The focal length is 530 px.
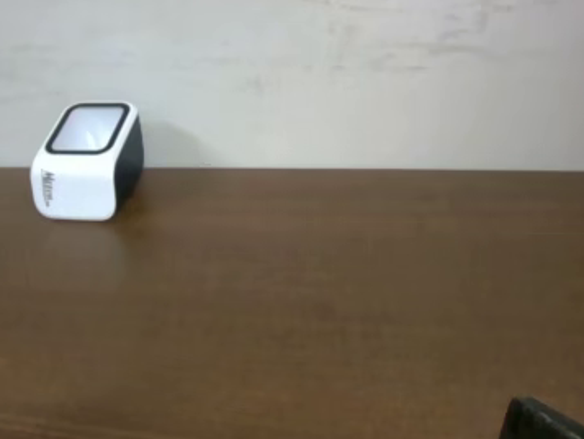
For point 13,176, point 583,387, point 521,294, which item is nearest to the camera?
point 583,387

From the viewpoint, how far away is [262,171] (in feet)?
2.100

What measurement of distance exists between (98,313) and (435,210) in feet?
1.106

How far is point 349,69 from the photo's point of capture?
1.944 feet

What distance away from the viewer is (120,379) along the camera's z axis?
13.20 inches

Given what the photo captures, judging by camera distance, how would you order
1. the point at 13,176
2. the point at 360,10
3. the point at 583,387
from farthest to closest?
the point at 13,176, the point at 360,10, the point at 583,387

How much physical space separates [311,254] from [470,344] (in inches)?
6.11

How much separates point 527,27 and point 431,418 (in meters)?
0.431

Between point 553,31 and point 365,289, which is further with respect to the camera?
point 553,31

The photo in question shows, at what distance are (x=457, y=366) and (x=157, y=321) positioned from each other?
210 mm

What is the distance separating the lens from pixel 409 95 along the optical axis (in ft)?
1.982

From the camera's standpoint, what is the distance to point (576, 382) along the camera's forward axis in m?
0.341

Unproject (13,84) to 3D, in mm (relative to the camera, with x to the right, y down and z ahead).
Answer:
(-339, -164, 616)

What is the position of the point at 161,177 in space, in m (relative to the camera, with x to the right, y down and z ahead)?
(-0.157, -0.050, 0.623)

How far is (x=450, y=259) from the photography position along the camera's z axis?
465mm

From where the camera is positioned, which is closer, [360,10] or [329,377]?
[329,377]

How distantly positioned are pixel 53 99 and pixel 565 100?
0.584 metres

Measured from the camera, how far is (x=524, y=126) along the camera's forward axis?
61.6cm

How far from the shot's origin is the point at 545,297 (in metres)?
0.419

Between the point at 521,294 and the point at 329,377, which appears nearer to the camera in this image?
the point at 329,377

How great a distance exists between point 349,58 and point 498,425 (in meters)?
0.405

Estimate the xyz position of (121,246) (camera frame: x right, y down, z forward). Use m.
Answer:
(-0.160, 0.025, 0.484)

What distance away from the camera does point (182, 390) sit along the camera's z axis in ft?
1.080
